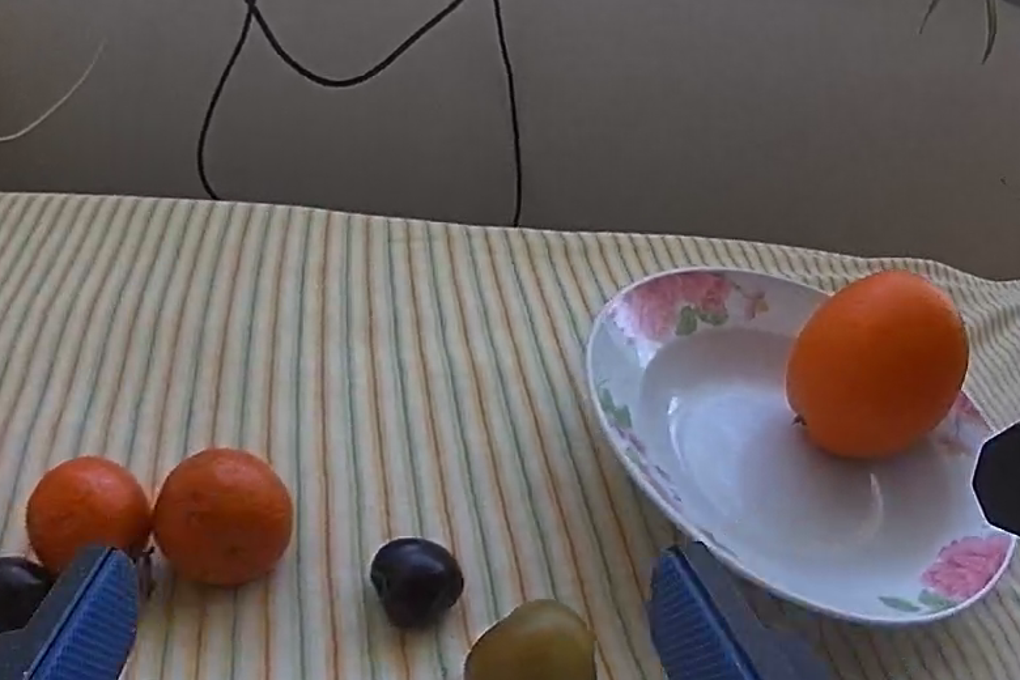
Query: Jaw opening for the dark plum at (417, 579) (centimetres)? Leave out the unit.
Result: 2.4
Query: how far between the green plum at (531, 670) and the dark plum at (417, 579)
[centimetres] Leave out the unit.
Result: 4.1
Query: Pick the nearer of the floral white plate at (684, 413) and the dark plum at (417, 579).
Result: dark plum
Query: How far is the green plum at (531, 670) from me, looking through this camera (centimetres)? Leave out the unit.
Result: 17.5
